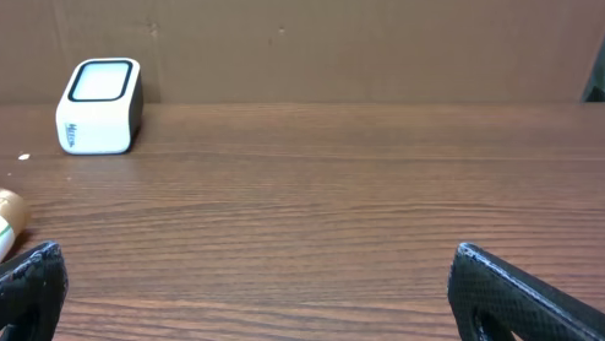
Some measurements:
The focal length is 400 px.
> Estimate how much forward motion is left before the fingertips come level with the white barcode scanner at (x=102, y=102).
Looks like 38.2 centimetres.
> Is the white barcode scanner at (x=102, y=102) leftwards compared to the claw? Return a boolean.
true
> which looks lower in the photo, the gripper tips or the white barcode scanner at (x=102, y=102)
In the photo, the gripper tips appear lower than the white barcode scanner at (x=102, y=102).
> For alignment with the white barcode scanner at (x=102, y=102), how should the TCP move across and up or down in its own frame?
It's 19.2 centimetres left and 11.5 centimetres down in the gripper's frame.
